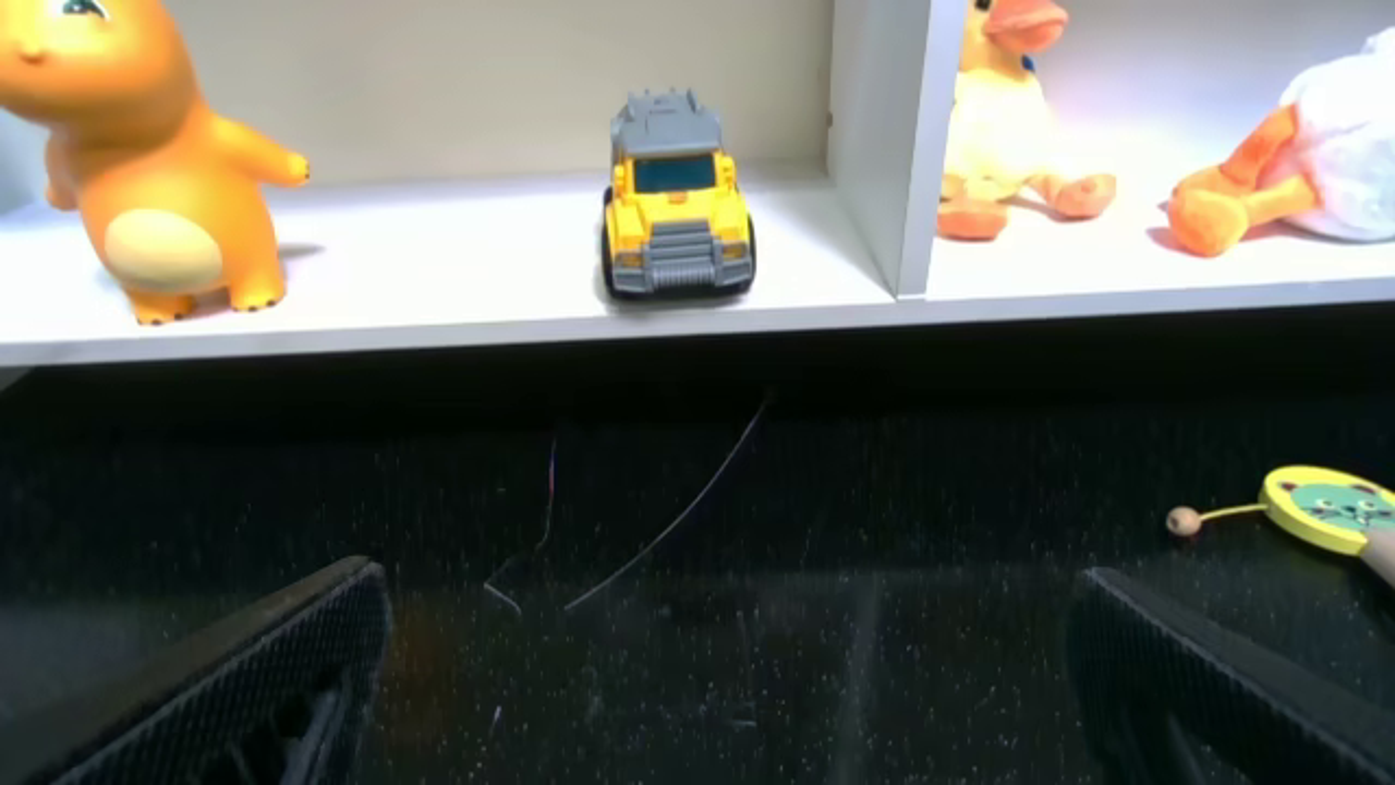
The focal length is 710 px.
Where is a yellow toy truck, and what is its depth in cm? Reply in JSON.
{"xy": [681, 230], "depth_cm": 27.1}
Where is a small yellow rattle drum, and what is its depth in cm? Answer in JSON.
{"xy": [1324, 504], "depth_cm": 29.7}
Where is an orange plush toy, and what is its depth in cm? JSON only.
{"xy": [162, 166], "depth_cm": 27.6}
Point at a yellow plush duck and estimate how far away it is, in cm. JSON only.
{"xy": [999, 149], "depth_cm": 34.3}
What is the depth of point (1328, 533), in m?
0.285
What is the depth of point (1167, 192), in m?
0.370
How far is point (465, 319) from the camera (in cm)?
29.7
